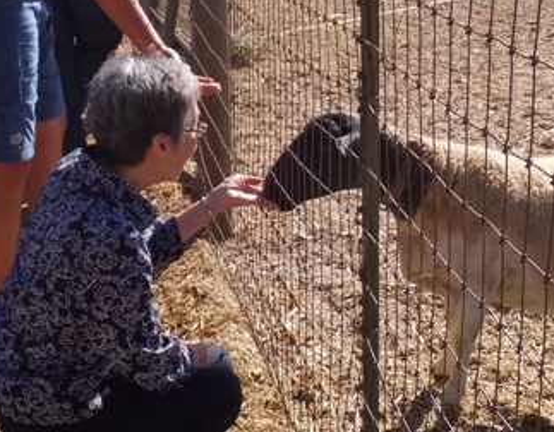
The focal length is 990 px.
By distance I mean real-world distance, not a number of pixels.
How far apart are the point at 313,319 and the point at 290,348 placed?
377mm

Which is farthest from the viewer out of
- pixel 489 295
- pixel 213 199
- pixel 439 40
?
pixel 439 40

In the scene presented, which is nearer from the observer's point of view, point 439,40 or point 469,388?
point 469,388

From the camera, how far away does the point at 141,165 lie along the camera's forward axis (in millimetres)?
2635

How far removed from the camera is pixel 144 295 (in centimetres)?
267

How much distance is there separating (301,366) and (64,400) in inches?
50.3

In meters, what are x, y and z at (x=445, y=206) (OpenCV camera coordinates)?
(0.64, -0.04, 3.72)

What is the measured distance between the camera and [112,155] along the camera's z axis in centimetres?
263

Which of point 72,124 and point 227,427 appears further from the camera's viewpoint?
point 72,124

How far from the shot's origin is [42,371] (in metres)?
2.77

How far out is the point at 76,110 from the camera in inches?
186

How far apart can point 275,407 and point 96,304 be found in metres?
1.31

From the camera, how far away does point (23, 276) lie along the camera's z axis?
2.70 meters

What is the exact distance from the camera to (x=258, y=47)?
6.14m

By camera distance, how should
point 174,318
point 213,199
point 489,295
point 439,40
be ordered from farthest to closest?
point 439,40 > point 174,318 > point 489,295 > point 213,199

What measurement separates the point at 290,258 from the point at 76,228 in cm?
189

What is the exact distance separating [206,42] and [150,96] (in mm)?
2387

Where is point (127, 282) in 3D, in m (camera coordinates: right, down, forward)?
(-0.38, 0.17, 2.63)

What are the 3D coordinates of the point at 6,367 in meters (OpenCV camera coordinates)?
(-0.73, 0.41, 2.78)

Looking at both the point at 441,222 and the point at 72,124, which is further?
the point at 72,124

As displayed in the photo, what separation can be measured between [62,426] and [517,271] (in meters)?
1.76

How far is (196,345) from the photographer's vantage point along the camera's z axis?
10.1ft

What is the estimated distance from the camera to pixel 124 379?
9.57ft
